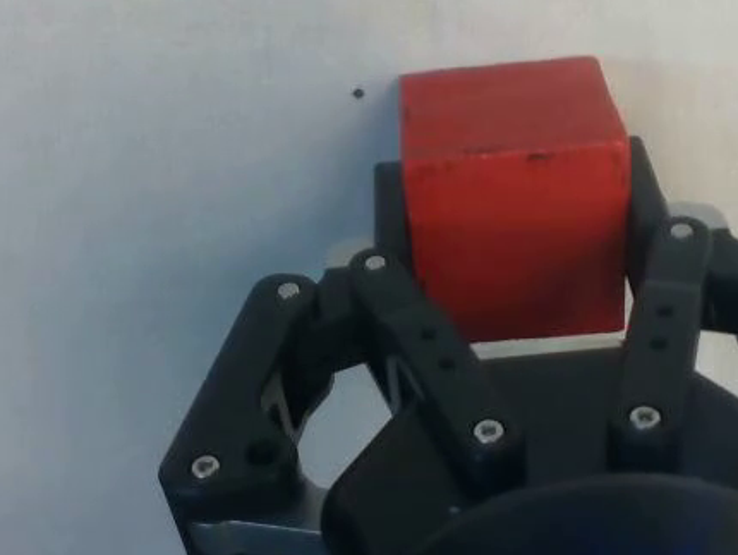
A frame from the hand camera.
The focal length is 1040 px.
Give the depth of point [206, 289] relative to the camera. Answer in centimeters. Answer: Roughly 30.3 centimeters.
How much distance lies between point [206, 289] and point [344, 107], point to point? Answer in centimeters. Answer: Looks like 7.0 centimeters.
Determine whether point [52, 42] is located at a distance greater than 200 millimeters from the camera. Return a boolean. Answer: true
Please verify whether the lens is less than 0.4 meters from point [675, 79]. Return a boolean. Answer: true
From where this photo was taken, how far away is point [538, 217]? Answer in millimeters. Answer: 208 millimeters or so.
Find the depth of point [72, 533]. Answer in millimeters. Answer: 359 millimeters, roughly.
